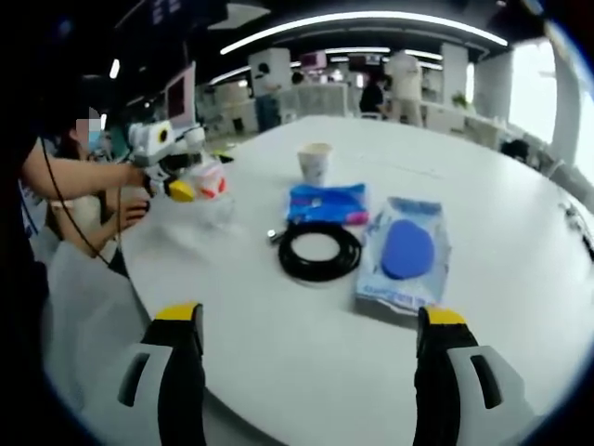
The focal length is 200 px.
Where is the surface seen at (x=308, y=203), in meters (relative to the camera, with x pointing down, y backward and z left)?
(-0.032, -0.336, -0.005)

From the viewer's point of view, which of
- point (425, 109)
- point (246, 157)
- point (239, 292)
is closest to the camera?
point (239, 292)

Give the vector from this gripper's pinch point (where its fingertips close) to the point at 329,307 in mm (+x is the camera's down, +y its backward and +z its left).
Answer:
(40, -79, -15)

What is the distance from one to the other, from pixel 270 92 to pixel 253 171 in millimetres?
3255

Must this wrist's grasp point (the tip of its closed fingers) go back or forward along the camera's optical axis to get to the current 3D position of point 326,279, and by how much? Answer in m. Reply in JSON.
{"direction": "forward", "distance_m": 0.104}

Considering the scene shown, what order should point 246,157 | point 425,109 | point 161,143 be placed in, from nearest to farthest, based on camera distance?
point 161,143 → point 246,157 → point 425,109

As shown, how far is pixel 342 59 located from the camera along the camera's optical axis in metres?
3.945

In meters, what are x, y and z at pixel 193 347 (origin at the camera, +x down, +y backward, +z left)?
(0.056, -0.064, 0.050)

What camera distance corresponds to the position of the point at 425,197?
347mm

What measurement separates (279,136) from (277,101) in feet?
9.323

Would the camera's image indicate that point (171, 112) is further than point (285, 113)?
No

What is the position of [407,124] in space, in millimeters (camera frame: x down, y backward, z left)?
(-1312, -2152, -1367)

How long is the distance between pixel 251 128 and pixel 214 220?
4703mm

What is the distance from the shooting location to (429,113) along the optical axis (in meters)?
2.100

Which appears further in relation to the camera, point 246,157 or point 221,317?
point 246,157

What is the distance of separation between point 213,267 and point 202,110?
6.096 m

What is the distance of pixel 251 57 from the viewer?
4038 millimetres

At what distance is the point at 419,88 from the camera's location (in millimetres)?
1785

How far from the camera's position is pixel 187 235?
328 mm

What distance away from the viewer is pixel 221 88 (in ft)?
14.382

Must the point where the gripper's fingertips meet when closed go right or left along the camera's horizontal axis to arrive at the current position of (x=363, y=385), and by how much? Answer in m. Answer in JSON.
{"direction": "right", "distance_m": 0.043}

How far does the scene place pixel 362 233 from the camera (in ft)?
0.942

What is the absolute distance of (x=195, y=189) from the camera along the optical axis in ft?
0.848

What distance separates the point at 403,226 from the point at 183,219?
0.427 metres

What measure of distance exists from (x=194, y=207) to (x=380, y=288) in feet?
1.346

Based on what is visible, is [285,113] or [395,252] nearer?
[395,252]

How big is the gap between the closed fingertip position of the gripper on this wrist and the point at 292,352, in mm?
91
